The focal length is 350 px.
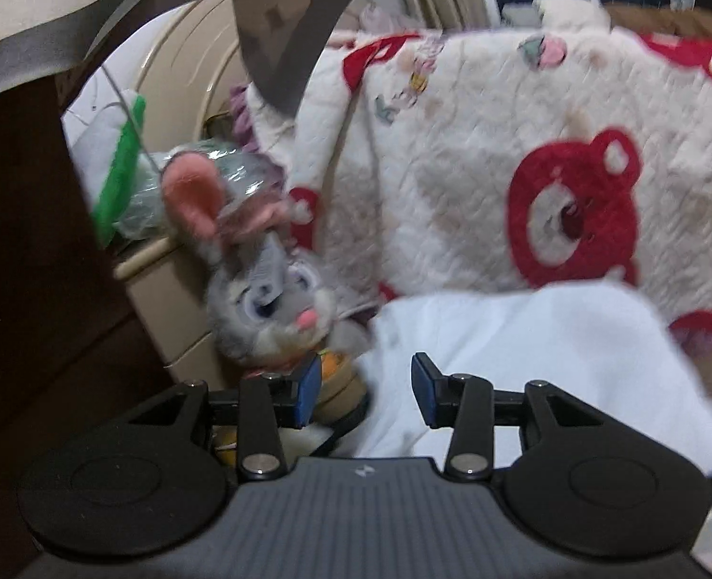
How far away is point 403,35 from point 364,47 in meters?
0.067

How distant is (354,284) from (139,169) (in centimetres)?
38.7

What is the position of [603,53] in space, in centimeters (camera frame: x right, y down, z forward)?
(33.4, -31.7, 30.6)

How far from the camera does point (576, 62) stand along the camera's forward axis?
0.330 m

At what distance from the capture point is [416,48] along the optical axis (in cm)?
44.1

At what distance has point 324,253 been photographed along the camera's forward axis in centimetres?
58.7

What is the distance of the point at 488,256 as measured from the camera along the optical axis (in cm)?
48.8

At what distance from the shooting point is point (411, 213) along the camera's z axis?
19.33 inches

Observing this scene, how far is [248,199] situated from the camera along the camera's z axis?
0.391 m

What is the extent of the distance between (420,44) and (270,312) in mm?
451

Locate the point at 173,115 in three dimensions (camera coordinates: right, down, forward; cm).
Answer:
(-39.9, -37.5, 62.5)

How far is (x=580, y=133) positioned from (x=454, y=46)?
0.221 metres

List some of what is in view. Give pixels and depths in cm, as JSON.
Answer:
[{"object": "grey plush rabbit", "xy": [263, 298], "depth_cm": 42.1}, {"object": "cream quilt", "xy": [454, 174], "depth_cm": 46.0}]

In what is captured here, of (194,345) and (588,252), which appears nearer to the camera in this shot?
(588,252)

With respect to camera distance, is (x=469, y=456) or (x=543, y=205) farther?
(x=543, y=205)

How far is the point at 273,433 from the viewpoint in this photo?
2.88 inches

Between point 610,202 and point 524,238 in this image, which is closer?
point 610,202

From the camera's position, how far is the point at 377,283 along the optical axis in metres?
0.576
